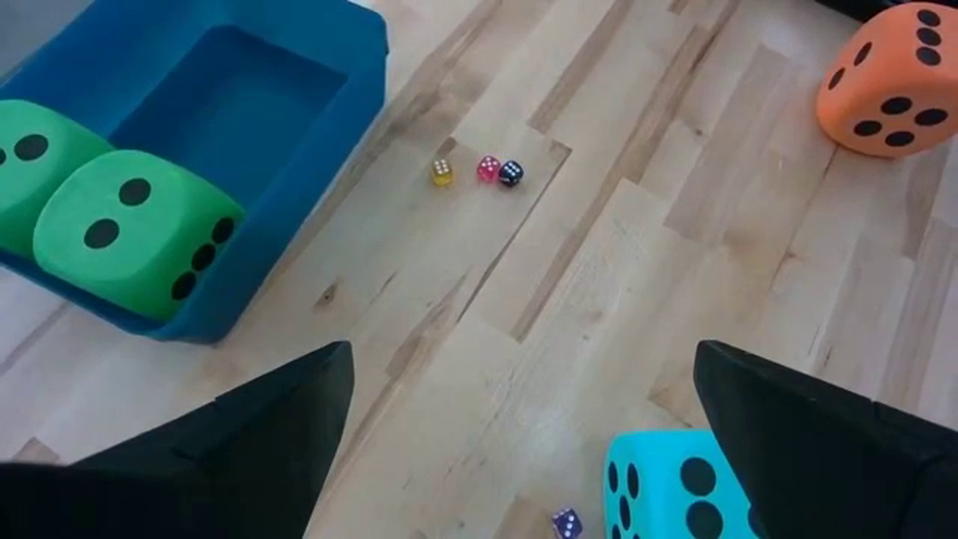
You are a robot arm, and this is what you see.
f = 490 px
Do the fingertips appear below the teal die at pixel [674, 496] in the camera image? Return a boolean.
False.
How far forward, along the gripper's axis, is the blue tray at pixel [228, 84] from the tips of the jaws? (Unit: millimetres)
Close to 316 mm.
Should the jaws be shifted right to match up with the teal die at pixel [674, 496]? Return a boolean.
true
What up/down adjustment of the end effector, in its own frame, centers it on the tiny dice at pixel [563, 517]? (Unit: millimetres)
It's 177 mm down in the gripper's frame.
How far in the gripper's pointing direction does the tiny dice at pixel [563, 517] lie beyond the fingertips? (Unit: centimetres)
Roughly 12.3 cm ahead of the tips.
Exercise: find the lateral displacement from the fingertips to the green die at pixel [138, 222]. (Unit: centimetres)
Probably 19.3 cm left.
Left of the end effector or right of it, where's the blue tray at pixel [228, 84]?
Left, no doubt.
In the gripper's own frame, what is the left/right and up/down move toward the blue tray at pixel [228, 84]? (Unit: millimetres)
Shift 215 mm left and 66 mm up.
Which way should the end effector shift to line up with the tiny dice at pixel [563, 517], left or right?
It's right for the tiny dice at pixel [563, 517].
